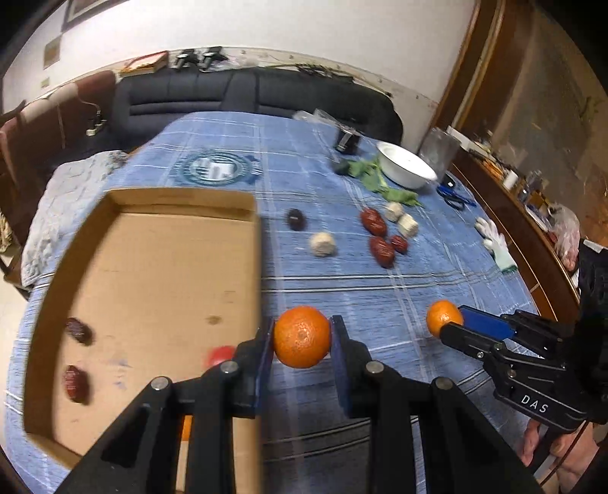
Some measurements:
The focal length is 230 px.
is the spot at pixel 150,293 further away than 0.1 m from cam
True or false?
true

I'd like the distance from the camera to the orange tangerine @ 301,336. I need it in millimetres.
approximately 99 mm

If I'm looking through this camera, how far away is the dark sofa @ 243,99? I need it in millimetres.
approximately 984 mm

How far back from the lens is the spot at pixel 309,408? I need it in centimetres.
approximately 15.9 cm

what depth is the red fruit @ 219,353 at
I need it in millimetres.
approximately 148 mm

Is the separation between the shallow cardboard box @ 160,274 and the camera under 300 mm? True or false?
true

